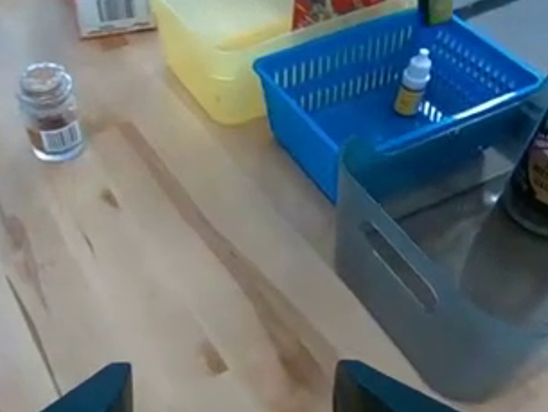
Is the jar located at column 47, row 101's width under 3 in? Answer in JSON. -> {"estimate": true}
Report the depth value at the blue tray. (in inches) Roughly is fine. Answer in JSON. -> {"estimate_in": 16}
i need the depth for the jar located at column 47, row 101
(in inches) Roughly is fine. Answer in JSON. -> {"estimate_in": 15}
